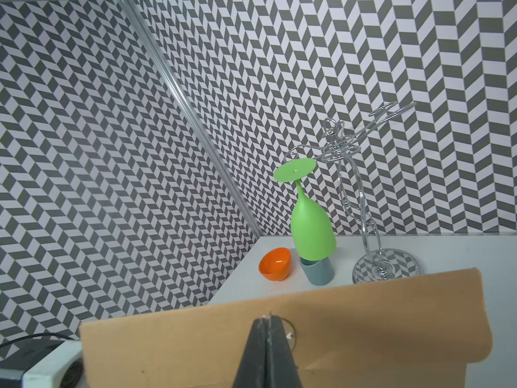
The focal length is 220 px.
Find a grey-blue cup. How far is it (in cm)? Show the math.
Position in the image: (318, 270)
Edges: (304, 271), (334, 271)
Size in pixels = 334 - 304 = 30 px
Physical size ~ 8.0 cm
Distance = focal length * physical size / size in pixels = 220 * 8.0 / 30 = 58.7 cm
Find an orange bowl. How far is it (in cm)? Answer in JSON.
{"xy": [274, 274], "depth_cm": 63.3}
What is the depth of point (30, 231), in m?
0.500
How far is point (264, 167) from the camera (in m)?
0.763
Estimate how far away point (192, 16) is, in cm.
60.9
